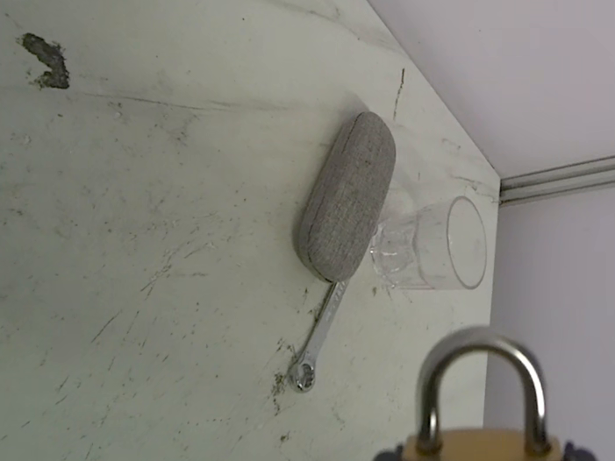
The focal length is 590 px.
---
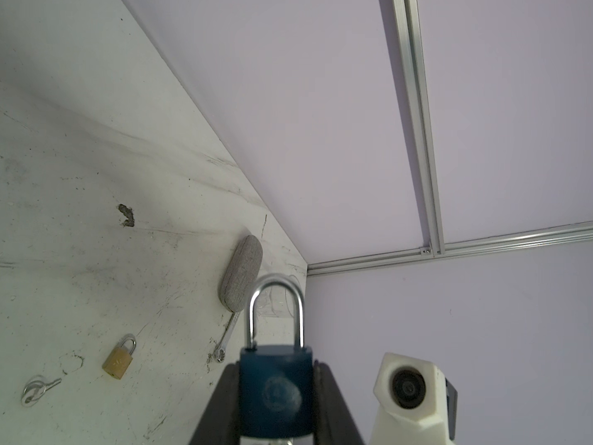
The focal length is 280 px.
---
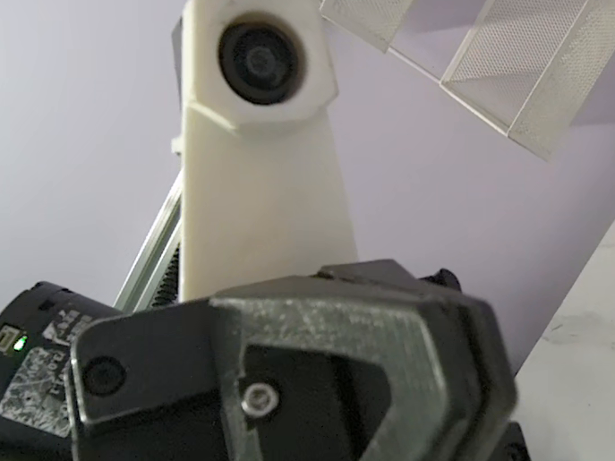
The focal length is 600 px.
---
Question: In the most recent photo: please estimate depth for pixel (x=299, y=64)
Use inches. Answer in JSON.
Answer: {"result_in": 7}

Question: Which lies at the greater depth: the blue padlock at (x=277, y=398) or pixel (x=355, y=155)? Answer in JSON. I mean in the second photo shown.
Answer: {"result": "pixel (x=355, y=155)"}

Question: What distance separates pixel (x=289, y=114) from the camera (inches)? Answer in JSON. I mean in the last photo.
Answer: {"result_in": 7}

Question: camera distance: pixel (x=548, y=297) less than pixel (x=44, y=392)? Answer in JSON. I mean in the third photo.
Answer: {"result": false}

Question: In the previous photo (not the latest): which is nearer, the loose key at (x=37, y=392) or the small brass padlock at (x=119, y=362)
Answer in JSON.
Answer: {"result": "loose key"}

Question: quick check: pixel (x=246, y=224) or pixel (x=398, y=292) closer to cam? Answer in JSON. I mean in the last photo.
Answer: {"result": "pixel (x=398, y=292)"}

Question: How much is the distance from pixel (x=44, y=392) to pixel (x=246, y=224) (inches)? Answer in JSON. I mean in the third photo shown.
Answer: {"result_in": 4}

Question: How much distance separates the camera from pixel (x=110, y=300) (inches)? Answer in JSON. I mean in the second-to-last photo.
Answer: {"result_in": 13}

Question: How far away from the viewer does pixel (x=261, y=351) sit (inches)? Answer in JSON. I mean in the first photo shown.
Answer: {"result_in": 19}

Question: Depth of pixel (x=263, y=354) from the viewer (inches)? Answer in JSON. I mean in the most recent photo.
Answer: {"result_in": 5}

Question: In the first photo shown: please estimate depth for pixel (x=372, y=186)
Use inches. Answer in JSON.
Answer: {"result_in": 21}

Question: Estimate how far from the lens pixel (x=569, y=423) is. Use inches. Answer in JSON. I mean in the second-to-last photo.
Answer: {"result_in": 22}

